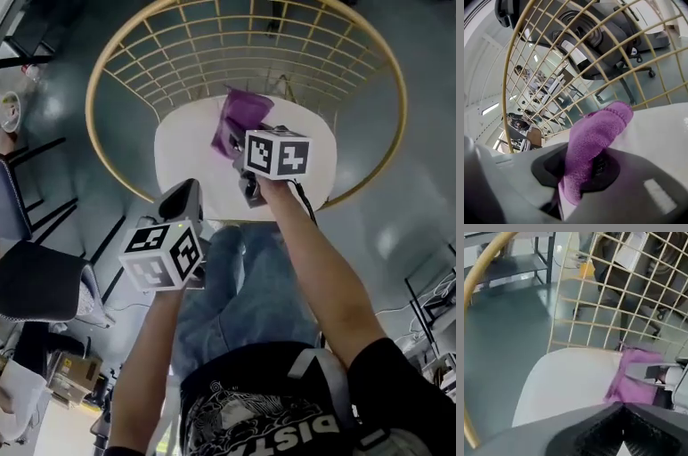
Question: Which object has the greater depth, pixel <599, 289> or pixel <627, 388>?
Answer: pixel <599, 289>

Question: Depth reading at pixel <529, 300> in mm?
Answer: approx. 942 millimetres

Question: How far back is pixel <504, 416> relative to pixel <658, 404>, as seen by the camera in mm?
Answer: approx. 383 millimetres

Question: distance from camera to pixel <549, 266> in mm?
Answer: approx. 954 millimetres

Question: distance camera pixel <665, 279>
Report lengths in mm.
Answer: approx. 427 millimetres

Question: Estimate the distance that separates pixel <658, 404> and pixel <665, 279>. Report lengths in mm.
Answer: approx. 491 millimetres

